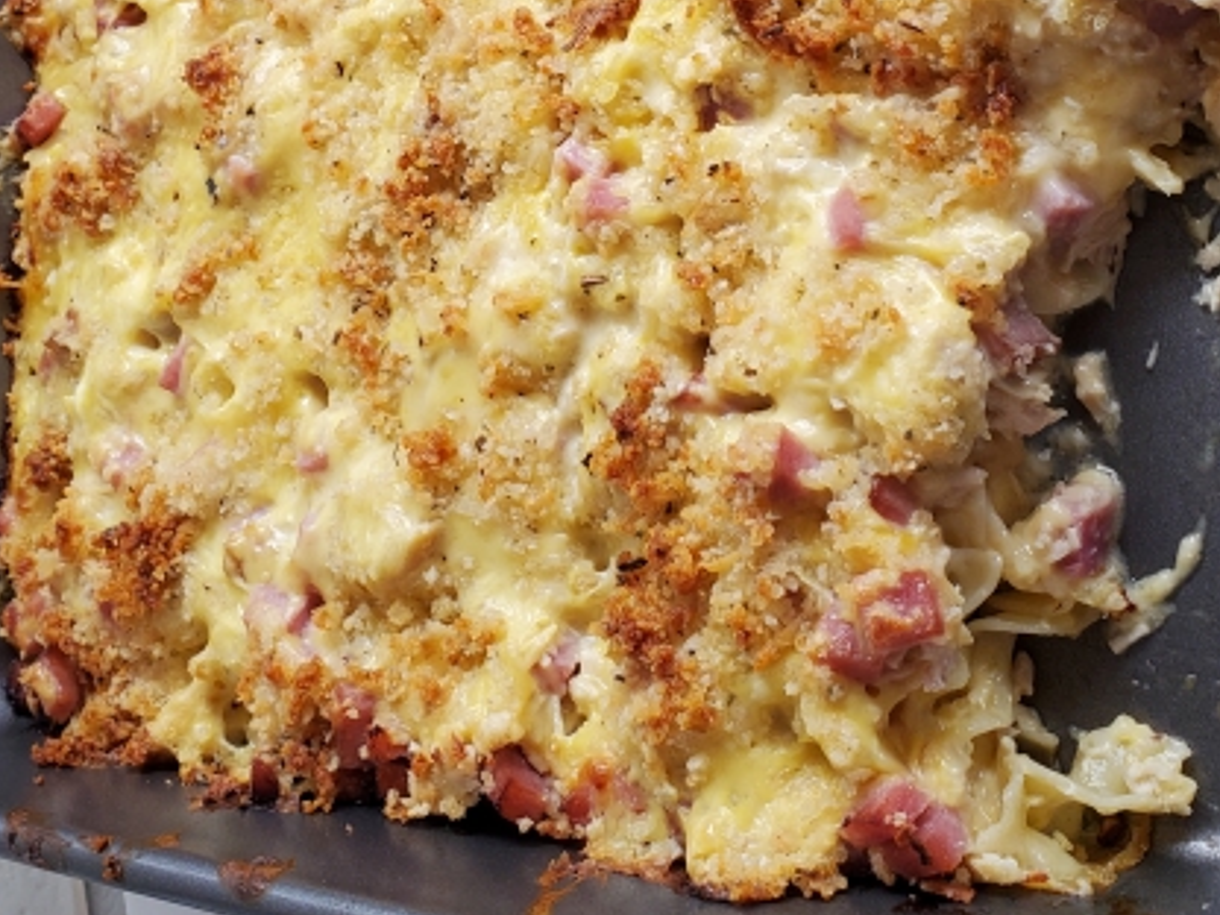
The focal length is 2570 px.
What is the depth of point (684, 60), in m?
0.526
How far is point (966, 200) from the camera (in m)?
0.500
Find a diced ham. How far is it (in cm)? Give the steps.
Location: (881, 626)
Opposite edges: (825, 664), (934, 590)
Size in pixels = √((934 - 825)² + (664 - 590)²) = 132 px
Real size ≈ 2.5 cm
Distance = focal length · real size / size in pixels = 2570 · 2.5 / 132 = 48.7 cm
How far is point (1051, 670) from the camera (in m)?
0.514
